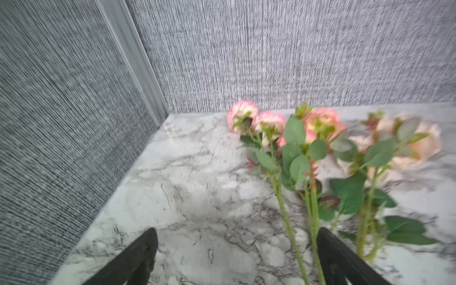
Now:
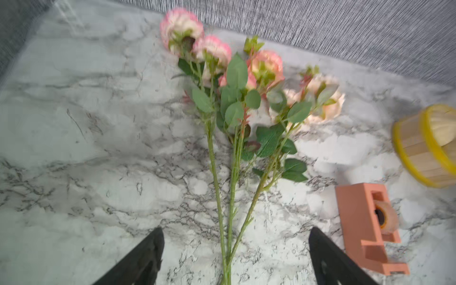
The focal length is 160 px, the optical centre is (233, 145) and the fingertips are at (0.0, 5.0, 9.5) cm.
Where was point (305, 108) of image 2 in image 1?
[386, 148]
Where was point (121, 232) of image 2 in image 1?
out of view
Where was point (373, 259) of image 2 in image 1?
out of view
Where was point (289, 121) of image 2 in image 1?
[368, 165]
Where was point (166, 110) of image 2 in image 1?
[232, 175]
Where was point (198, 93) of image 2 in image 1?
[261, 153]
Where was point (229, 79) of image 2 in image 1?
[287, 138]
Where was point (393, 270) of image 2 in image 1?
out of view
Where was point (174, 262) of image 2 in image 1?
out of view
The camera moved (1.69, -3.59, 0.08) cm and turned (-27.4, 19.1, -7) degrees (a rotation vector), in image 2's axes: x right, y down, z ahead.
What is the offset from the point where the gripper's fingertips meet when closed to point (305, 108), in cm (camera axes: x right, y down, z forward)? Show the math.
In image 1: (386, 148)
Lens distortion: small, but non-square pixels can throw off triangulation
Estimated depth ≈ 25.2 cm
Right of the camera ≈ 11.4 cm
Down from the camera ≈ -5.4 cm
Offset = (right, down, depth) − fingertips = (11.4, -5.4, 25.2) − (0.0, 5.0, 9.5) = (11.4, -10.4, 15.7) cm
If I closed now, would that point be between the fingertips? no
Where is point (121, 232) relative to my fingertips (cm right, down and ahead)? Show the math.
In image 1: out of view, so can't triangulate
Estimated depth ≈ 19.8 cm
Right of the camera ≈ -14.0 cm
Down from the camera ≈ 10.2 cm
Offset = (right, down, depth) − fingertips = (-14.0, 10.2, 19.8) − (0.0, 5.0, 9.5) = (-14.0, 5.2, 10.3) cm
If I closed now, would that point be between the fingertips? no
